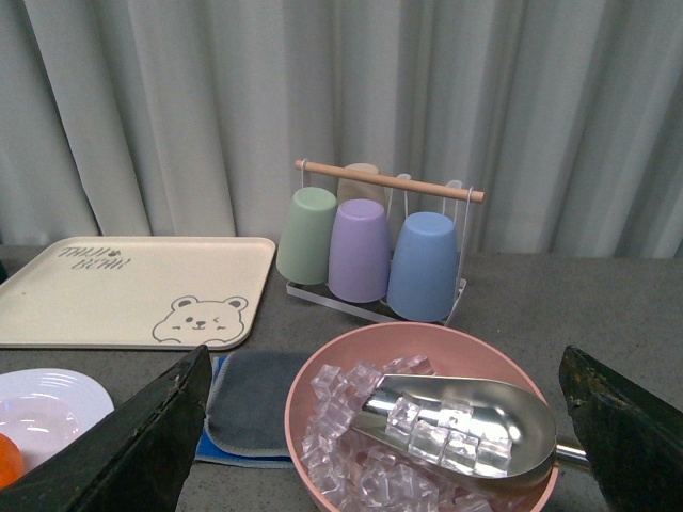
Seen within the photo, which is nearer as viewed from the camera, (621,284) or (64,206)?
(621,284)

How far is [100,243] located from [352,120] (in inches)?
19.18

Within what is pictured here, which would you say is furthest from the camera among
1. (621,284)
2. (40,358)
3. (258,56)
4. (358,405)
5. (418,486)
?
(621,284)

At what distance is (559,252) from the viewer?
0.756 m

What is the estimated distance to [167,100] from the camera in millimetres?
596

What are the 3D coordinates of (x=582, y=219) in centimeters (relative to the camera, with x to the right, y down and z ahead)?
(41.0, -7.2, 72.0)

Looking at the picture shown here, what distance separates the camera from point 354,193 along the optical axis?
1.898ft

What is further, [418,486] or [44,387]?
[44,387]

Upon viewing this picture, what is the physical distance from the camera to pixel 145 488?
0.074 m

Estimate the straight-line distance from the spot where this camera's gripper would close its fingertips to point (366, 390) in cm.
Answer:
27.9

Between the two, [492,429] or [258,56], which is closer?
[492,429]

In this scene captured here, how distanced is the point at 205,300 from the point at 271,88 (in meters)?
0.311

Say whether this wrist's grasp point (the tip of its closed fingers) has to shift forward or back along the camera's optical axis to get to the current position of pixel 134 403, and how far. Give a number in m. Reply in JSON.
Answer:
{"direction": "back", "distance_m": 0.023}

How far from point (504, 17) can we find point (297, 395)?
0.544 m

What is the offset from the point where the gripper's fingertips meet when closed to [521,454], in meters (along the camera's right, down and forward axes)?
(0.112, 0.108, 0.183)

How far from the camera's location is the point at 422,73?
2.033ft

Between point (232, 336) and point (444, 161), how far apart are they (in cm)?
42.2

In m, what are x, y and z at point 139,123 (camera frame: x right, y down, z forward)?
(-0.309, -0.211, 0.644)

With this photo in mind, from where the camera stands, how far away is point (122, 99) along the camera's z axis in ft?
2.079

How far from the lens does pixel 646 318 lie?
1.868ft

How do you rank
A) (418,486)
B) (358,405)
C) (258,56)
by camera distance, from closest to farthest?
(418,486) < (358,405) < (258,56)

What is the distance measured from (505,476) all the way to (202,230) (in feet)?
2.005

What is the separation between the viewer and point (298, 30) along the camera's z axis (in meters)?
0.549

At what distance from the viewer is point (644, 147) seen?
61.7 centimetres

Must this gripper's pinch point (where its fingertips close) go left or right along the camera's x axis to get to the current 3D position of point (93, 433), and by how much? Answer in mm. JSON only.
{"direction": "left", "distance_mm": 49}

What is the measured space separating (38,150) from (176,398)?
740 millimetres

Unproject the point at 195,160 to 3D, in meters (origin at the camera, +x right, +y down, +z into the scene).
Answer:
(-0.225, -0.155, 0.653)
